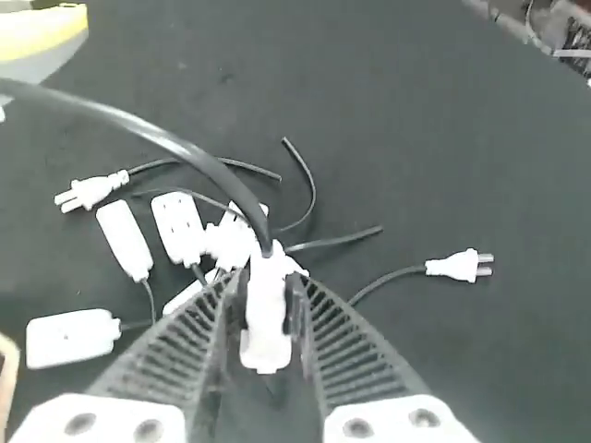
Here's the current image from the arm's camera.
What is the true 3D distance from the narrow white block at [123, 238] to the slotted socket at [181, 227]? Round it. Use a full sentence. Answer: The actual distance between the narrow white block at [123, 238] and the slotted socket at [181, 227] is close to 4 centimetres.
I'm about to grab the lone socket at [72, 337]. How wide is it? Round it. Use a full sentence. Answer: From the image, the width of the lone socket at [72, 337] is estimated at 3 centimetres.
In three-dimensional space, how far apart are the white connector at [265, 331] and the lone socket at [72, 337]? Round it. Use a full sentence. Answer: The distance separating the white connector at [265, 331] and the lone socket at [72, 337] is roughly 21 centimetres.
